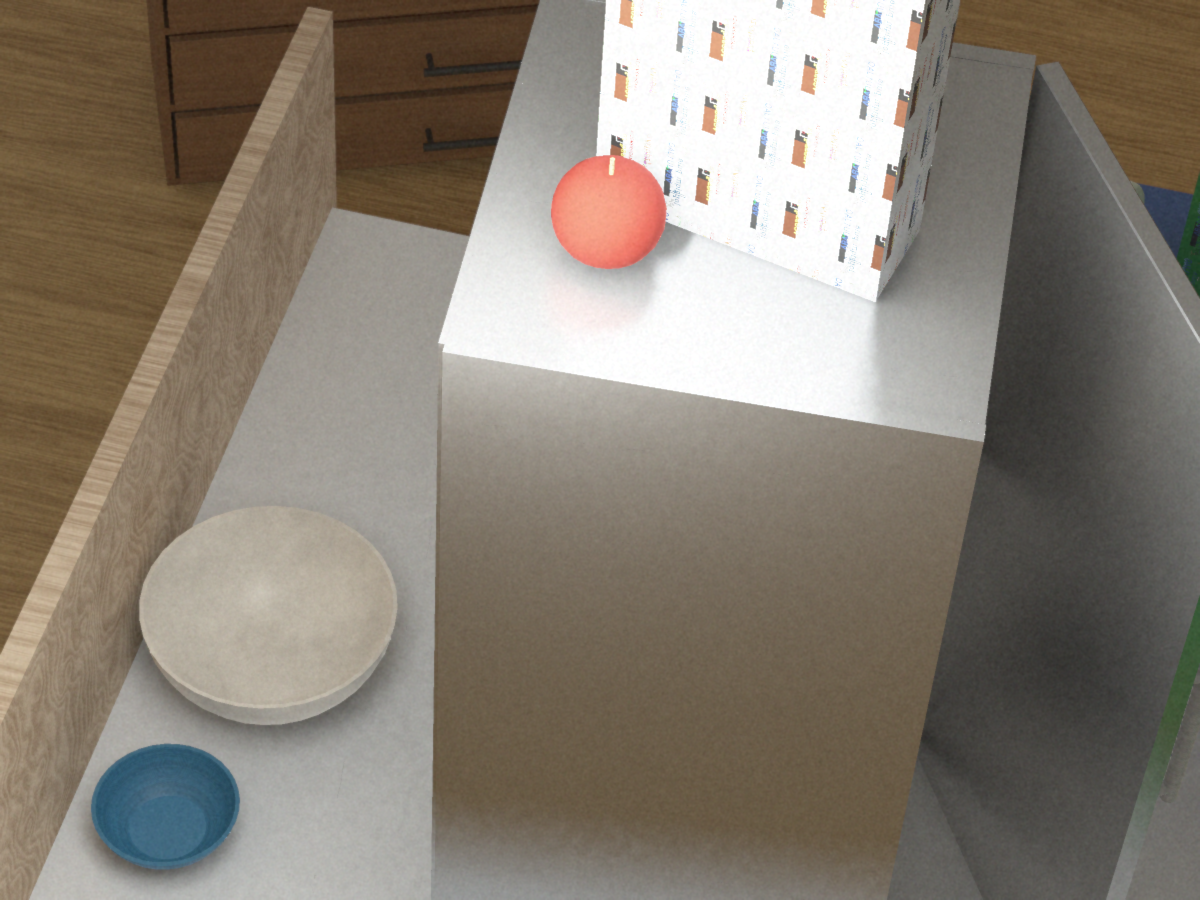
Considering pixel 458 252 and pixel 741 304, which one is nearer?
pixel 741 304

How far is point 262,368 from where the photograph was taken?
8.086ft

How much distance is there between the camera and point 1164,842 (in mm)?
2212

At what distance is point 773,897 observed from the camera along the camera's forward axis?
1.936 metres

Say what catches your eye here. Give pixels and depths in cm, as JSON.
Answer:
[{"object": "bowl", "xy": [165, 806], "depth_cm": 218.6}]

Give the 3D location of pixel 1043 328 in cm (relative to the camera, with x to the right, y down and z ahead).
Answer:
(26.1, -7.1, 185.7)

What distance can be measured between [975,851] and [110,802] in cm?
59.5

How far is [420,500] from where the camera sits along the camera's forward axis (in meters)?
2.384

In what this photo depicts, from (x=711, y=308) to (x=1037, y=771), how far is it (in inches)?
20.07

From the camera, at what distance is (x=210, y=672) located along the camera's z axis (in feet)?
7.419

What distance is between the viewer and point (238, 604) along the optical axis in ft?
7.542

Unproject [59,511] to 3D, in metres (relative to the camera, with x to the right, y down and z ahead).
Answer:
(-0.606, 0.069, 3.538)

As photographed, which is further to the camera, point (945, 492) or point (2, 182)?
point (2, 182)

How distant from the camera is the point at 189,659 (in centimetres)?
225.8

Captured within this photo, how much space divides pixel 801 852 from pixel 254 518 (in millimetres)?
572

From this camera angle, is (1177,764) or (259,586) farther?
(259,586)

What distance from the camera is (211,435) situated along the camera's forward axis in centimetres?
235.4

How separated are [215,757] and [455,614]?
45.5cm
